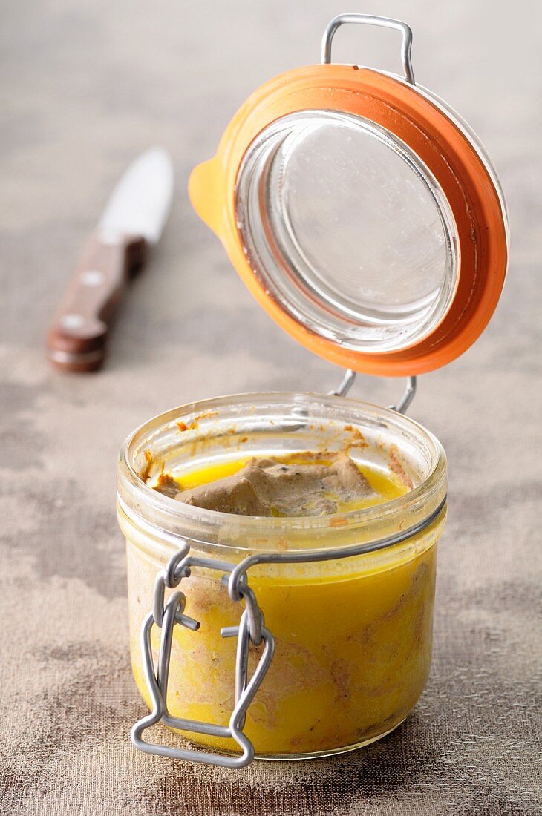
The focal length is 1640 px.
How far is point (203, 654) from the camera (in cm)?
40.8
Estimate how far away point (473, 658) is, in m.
0.467
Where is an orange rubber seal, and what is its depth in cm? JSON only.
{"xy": [438, 160], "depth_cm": 42.8}
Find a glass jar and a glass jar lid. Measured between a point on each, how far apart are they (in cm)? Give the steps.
Glass jar: at (301, 598), depth: about 40.0 cm
Glass jar lid: at (361, 215), depth: about 47.8 cm
Difference in the image plane: about 10.4 cm
Depth difference = 47.8 - 40.0 = 7.8 cm
Straight-line distance = sqrt(difference in the image plane^2 + depth difference^2) = sqrt(10.4^2 + 7.8^2) = 13.0 cm
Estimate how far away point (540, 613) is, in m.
0.487
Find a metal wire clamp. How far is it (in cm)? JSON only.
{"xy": [162, 672], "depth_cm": 39.6}
